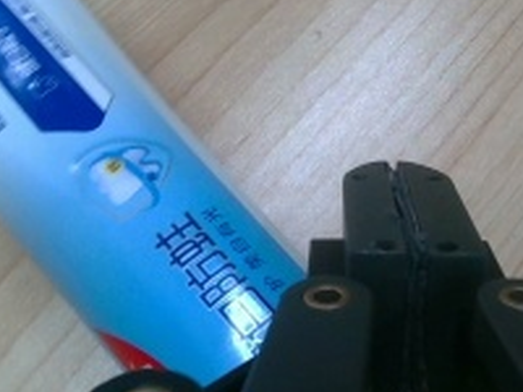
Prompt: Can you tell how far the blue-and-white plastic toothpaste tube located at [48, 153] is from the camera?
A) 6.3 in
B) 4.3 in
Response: B

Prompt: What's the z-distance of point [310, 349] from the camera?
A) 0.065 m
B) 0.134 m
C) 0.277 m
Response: A

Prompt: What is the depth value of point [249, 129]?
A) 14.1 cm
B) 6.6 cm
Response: A

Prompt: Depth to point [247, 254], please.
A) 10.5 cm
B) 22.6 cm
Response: A

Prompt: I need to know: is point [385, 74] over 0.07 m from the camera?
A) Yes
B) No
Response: A

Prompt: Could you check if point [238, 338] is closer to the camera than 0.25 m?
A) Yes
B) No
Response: A

